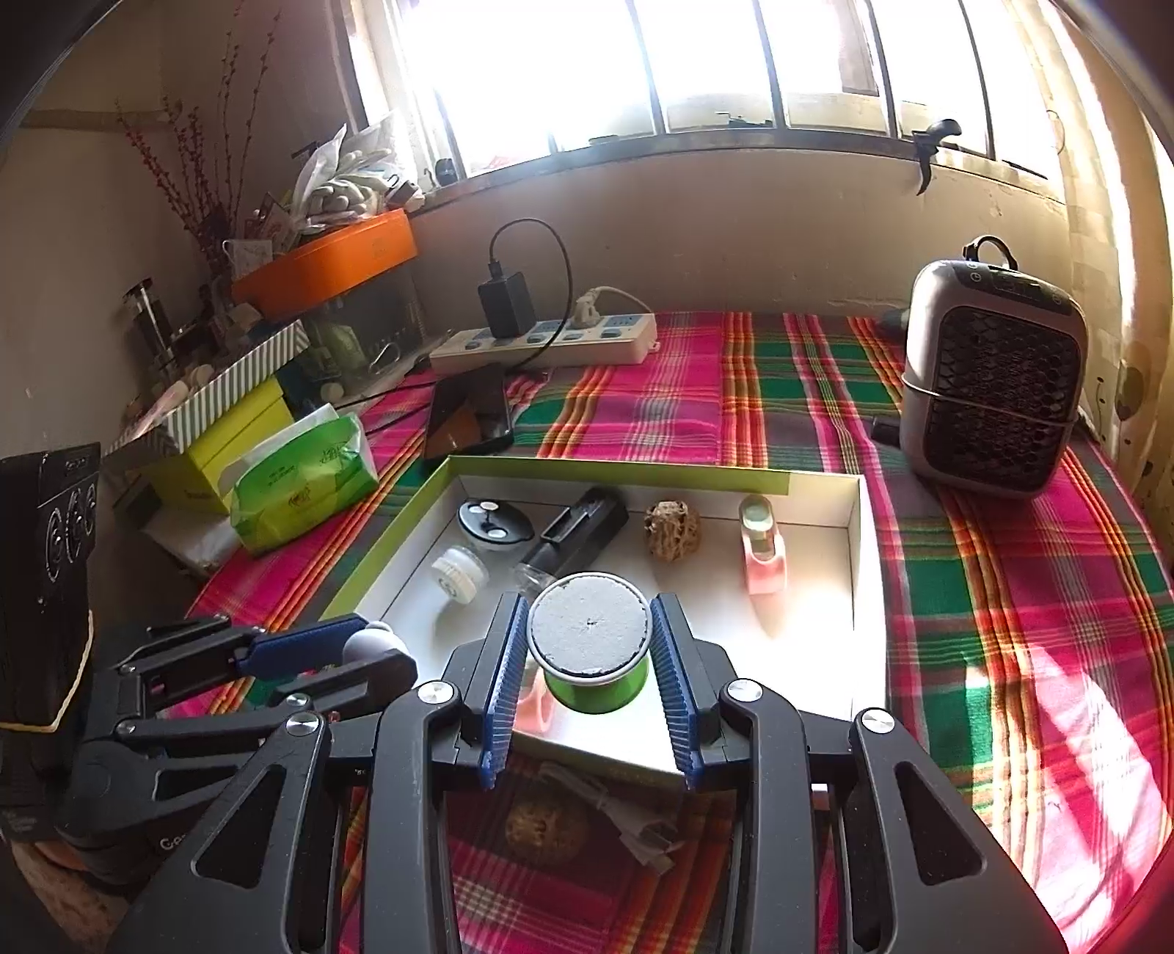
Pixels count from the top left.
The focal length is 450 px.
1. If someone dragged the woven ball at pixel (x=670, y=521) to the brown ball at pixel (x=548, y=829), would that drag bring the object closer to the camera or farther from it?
Closer.
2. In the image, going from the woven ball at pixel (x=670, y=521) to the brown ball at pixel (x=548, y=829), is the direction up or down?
Down.
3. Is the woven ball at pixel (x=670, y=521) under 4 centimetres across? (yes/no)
Yes.
